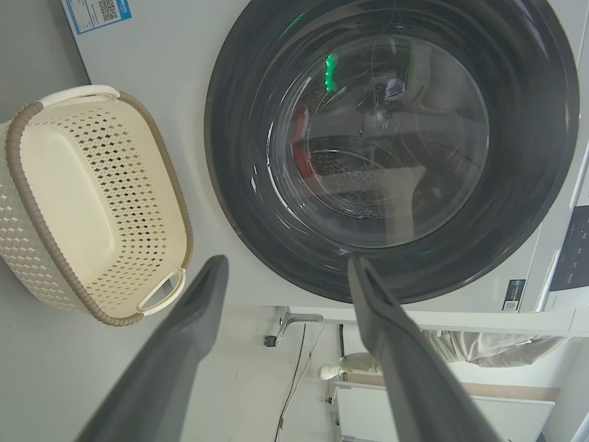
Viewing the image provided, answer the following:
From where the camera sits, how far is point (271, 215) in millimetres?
451

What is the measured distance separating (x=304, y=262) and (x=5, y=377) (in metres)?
0.416

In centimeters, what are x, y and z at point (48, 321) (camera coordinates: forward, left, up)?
(41.5, 35.3, -14.5)

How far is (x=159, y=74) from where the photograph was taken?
1.288 ft

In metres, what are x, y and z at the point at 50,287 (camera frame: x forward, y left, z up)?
(0.305, 0.257, -0.070)

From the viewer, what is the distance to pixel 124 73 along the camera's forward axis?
0.397 meters

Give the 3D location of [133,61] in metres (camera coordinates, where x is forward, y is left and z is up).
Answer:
(0.387, 0.217, 0.214)

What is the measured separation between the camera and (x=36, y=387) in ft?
1.293

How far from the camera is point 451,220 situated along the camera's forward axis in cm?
42.1

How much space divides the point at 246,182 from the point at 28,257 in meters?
0.256

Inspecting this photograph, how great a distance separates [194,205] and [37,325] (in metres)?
0.272

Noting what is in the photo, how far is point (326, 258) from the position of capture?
466 millimetres

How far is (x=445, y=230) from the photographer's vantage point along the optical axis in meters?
0.426

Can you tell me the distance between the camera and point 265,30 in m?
0.332

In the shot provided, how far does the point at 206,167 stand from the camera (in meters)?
0.459

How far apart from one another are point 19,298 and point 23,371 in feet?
0.318

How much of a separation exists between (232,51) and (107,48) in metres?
0.186

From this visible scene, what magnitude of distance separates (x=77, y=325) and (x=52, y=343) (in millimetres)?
43
